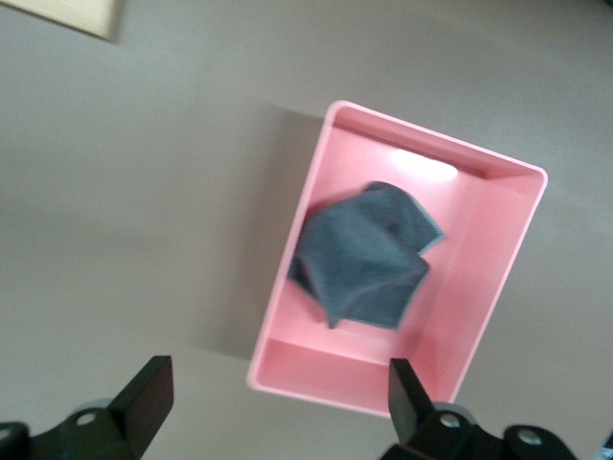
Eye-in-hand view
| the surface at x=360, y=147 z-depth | 18.2 in |
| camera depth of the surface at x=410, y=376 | 5.2 in |
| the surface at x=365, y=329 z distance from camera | 20.4 in |
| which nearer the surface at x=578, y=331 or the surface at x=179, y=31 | The surface at x=179, y=31 |
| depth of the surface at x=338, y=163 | 18.3 in |
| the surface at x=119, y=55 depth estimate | 16.4 in |
